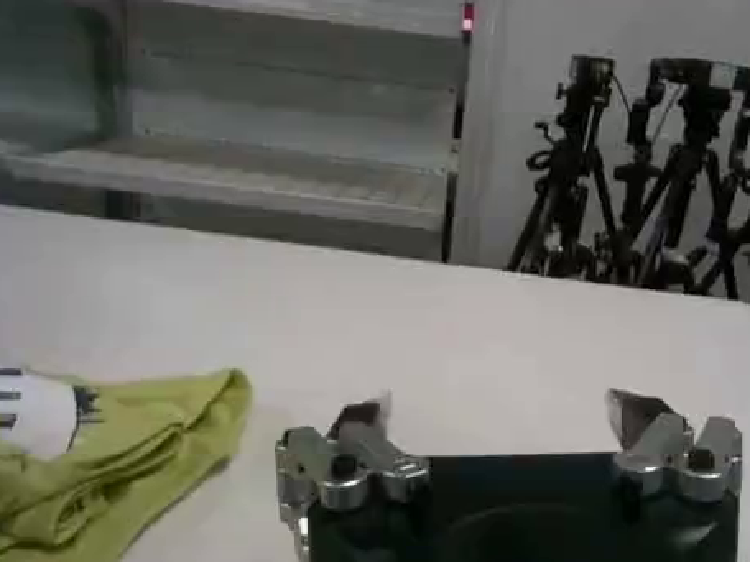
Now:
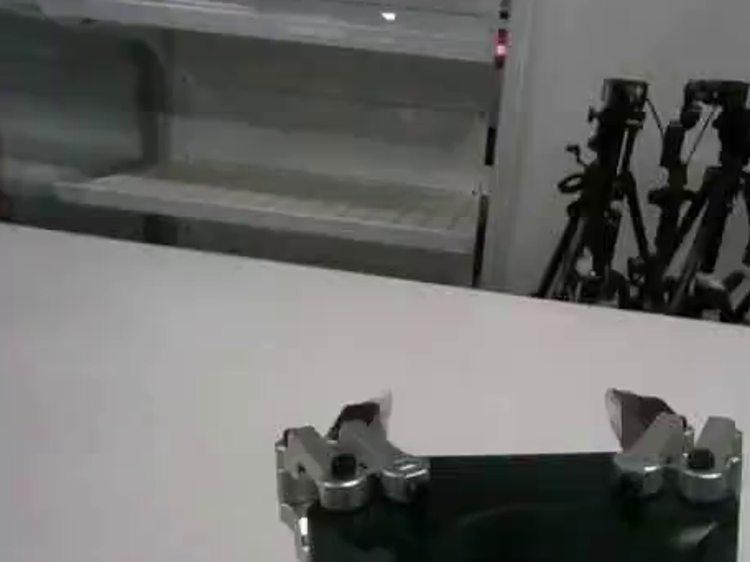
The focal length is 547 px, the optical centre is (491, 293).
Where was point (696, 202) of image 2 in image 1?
[661, 179]
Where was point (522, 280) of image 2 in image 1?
[493, 255]
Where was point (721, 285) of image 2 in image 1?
[685, 259]
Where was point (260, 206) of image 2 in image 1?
[226, 182]
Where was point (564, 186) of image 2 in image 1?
[533, 162]
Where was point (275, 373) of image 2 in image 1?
[246, 344]
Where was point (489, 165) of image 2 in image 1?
[457, 140]
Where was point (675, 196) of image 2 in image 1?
[640, 172]
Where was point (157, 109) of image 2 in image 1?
[113, 81]
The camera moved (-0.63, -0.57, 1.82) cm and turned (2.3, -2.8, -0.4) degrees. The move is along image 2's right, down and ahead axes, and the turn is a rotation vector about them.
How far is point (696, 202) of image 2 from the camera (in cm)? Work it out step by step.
Match in image 1: (661, 179)
Lens distortion: small
With the camera's turn undone = (661, 179) rotated by (-2.3, 2.8, 0.4) degrees = (690, 201)
Shift in x = 690 - 696 = -6 px, too small to triangulate
Depth ~ 121.1 cm
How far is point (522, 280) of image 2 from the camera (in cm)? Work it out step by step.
Match in image 1: (493, 255)
Lens distortion: small
With the camera's turn undone = (493, 255) rotated by (-2.3, 2.8, 0.4) degrees = (520, 277)
Shift in y = 277 - 280 = -3 px, too small to triangulate
Depth ~ 162.9 cm
